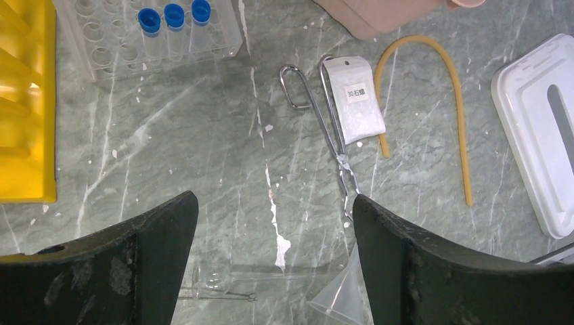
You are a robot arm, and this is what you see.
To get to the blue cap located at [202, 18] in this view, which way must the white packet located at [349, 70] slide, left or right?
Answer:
left
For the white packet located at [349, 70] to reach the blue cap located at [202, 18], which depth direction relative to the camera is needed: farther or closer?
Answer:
closer
